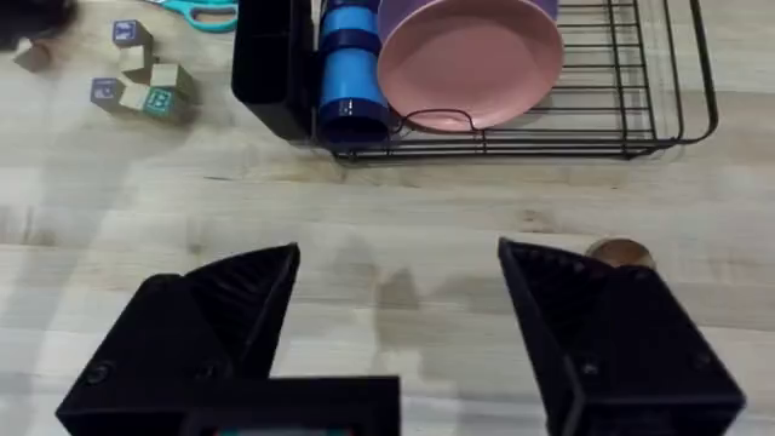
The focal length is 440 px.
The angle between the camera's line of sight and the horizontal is 78°.
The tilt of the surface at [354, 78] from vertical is 78°.
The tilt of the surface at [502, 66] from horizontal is 73°.
